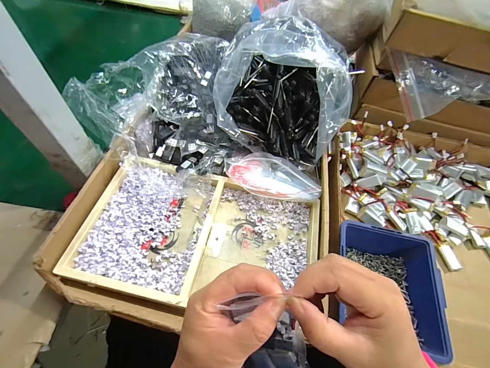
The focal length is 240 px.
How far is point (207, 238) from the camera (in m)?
0.329
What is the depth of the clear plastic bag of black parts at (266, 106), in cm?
40.9
